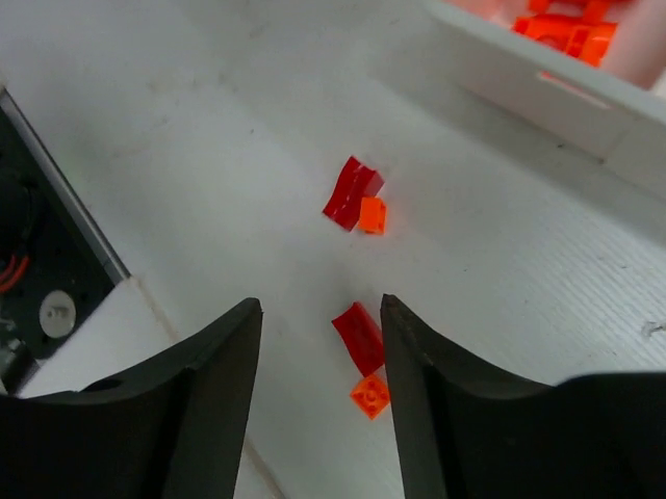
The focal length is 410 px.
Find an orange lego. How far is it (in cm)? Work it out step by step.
Position in the image: (370, 395)
Endpoints: (359, 383), (384, 408)
Size in pixels = √((384 - 359)² + (408 - 383)²) = 35 px
Real size ≈ 1.6 cm
Distance = focal length × real size / size in pixels = 410 × 1.6 / 35 = 18.7 cm
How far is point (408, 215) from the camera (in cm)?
20.5
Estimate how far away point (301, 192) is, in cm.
22.5
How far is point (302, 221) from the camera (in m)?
0.223
